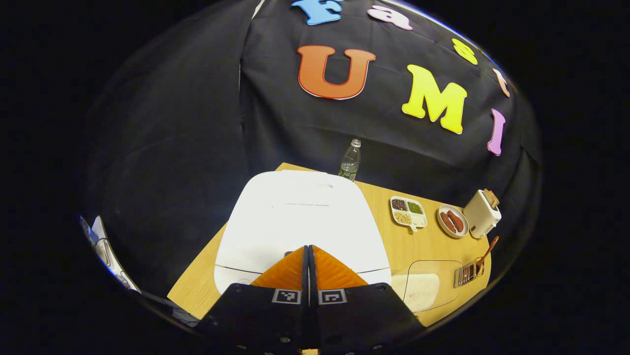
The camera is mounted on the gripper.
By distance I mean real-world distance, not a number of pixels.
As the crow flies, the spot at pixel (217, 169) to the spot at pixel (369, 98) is 27.1 in.
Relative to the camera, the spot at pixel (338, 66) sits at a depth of 17.1 in.
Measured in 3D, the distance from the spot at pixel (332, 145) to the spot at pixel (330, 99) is 8.2 in.
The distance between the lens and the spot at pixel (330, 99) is 20.3 in.
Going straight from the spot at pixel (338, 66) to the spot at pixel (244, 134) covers 20.1 in.
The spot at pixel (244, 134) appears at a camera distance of 24.9 in.
